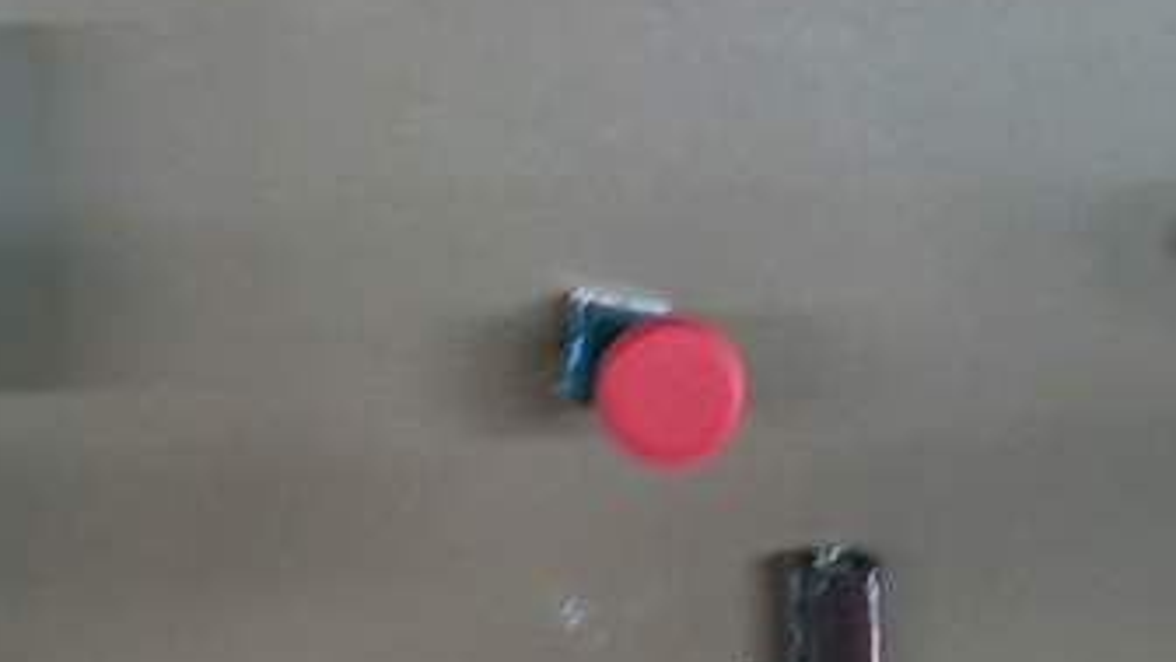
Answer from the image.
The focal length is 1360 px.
The breadth of the red button seen at column 673, row 376 is about 3.7 cm.
